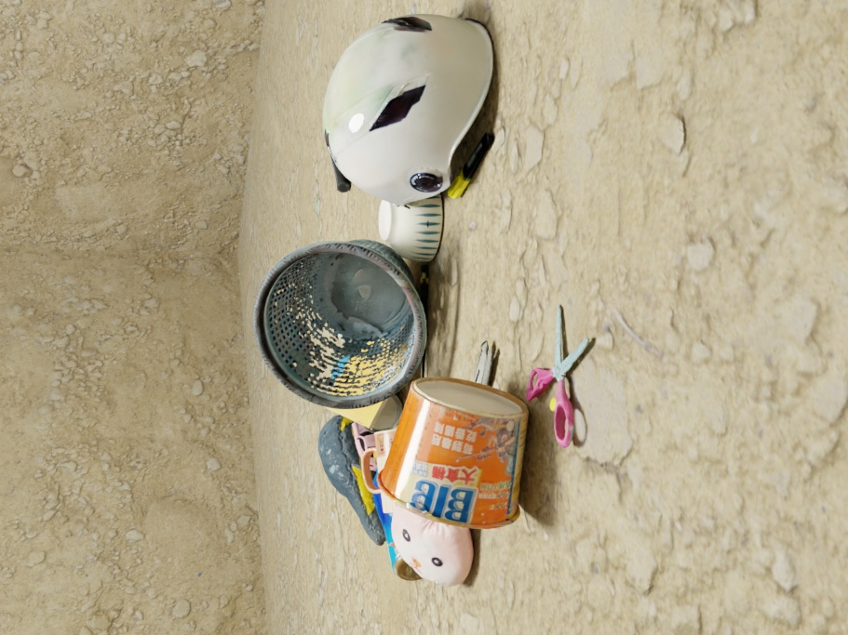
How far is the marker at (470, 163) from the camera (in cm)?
100.5
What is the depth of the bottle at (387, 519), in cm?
120.8
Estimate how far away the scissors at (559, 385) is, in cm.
79.1
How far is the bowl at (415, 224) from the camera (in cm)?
116.6
